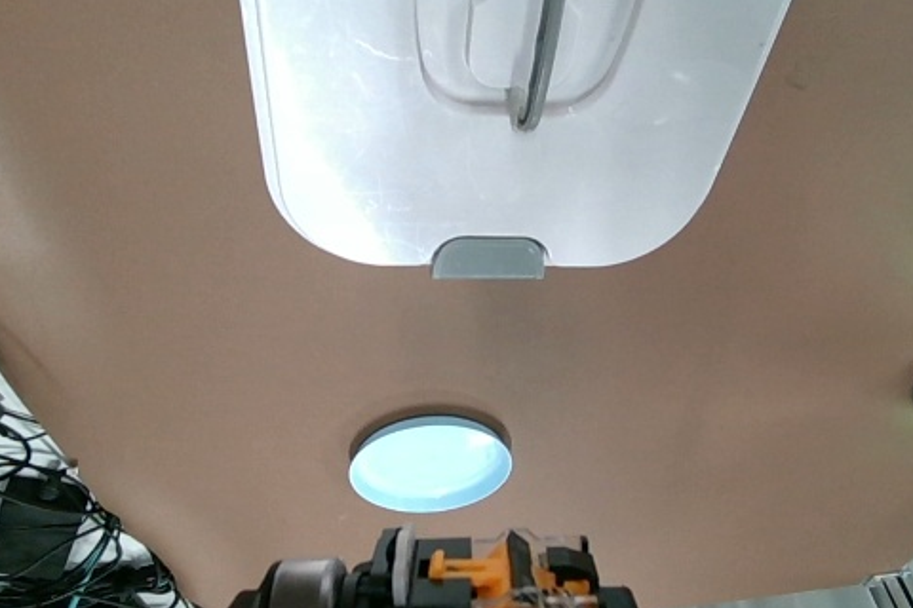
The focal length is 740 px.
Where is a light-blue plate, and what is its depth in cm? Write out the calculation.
Pixel: (430, 462)
Opposite edges: (348, 468), (511, 455)
Apparent span = sqrt((511 - 348)**2 + (468 - 455)**2) = 164 px
Real span ~ 18.1 cm
Distance = focal length * real span / apparent span = 740 * 18.1 / 164 = 81.7 cm
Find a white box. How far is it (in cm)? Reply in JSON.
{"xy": [516, 59], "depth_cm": 33.0}
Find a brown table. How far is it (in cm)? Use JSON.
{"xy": [78, 270], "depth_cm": 57.6}
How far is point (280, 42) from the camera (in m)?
0.312
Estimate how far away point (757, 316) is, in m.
0.714
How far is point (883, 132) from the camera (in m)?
0.565
